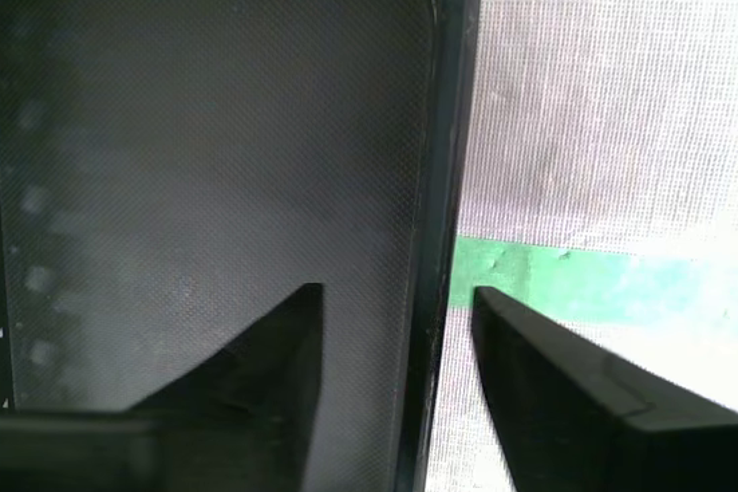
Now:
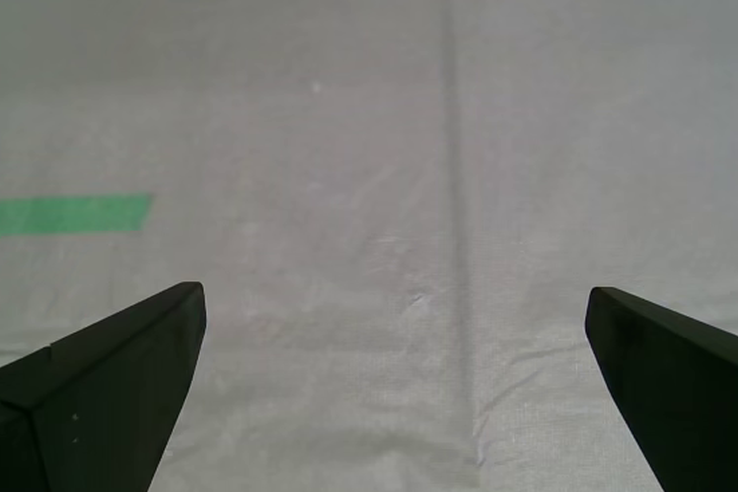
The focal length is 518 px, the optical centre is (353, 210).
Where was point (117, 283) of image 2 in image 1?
out of view
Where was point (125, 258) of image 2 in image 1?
out of view
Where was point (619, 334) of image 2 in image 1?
on the gripper
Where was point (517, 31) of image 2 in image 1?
out of view
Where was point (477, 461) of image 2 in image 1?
out of view
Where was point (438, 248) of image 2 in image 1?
out of view
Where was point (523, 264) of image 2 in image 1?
out of view
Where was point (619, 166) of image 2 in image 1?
out of view
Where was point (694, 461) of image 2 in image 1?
on the gripper
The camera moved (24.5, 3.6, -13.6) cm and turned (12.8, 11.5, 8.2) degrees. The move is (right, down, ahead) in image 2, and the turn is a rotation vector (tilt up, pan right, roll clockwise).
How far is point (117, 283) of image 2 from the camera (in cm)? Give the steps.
Same point in image 1: out of view, so can't triangulate
Depth ≈ 26.9 cm
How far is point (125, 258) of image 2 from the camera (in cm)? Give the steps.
Same point in image 1: out of view, so can't triangulate
Depth ≈ 26.9 cm
